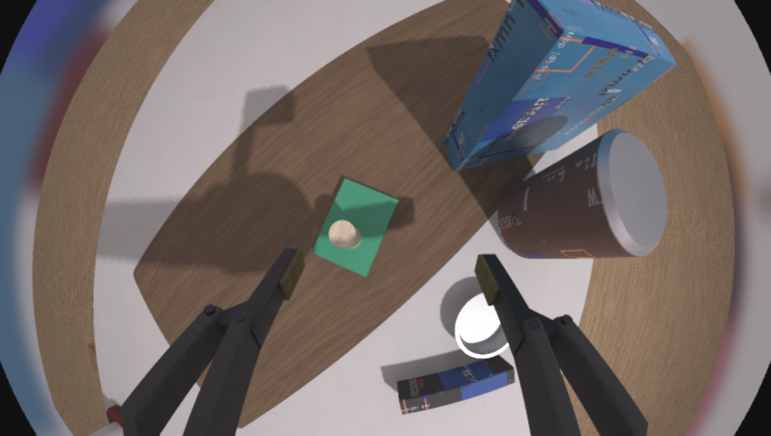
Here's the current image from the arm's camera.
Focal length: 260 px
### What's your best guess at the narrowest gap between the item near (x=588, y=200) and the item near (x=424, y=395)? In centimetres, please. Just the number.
8.6

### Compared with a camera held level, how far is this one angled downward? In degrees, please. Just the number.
82

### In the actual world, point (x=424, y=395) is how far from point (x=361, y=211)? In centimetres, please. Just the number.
14.5

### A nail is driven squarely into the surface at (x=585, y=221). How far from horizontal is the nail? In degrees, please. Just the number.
0

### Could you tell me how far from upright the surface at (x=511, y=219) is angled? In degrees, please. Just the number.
0

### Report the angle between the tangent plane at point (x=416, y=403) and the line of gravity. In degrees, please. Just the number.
90

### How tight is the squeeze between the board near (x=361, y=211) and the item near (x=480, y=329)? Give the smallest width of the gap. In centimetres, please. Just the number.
7.3

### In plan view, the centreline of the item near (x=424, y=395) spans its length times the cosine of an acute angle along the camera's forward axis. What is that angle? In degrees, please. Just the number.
78

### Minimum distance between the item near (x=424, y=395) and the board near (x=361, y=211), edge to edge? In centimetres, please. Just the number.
9.4

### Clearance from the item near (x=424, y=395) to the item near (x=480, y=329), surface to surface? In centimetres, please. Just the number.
1.0

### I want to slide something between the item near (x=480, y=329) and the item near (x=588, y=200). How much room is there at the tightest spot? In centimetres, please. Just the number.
3.5

